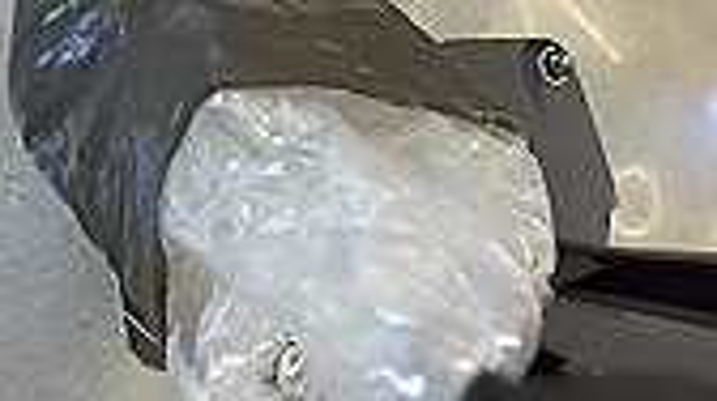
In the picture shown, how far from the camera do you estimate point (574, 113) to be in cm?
57.6

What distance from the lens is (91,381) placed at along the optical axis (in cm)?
61.7

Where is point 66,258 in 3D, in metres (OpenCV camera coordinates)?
(-0.456, 0.090, 0.603)

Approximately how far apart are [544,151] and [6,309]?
81.4cm

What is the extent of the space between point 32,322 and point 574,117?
34.22 inches

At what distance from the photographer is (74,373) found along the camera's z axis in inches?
23.80

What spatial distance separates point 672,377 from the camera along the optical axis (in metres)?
0.18

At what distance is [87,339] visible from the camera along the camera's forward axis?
24.23 inches

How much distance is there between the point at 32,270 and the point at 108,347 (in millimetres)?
167

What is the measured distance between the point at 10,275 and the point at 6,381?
15.7 centimetres

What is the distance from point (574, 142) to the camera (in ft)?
1.87

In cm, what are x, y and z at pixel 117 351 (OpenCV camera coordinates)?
(-39.9, 25.1, 64.0)

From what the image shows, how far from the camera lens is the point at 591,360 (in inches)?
7.64

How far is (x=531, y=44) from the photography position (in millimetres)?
572

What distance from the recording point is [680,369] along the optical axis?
0.595 feet

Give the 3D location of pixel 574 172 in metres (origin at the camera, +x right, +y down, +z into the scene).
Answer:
(0.315, -0.041, 0.565)

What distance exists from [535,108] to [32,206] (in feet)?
2.49
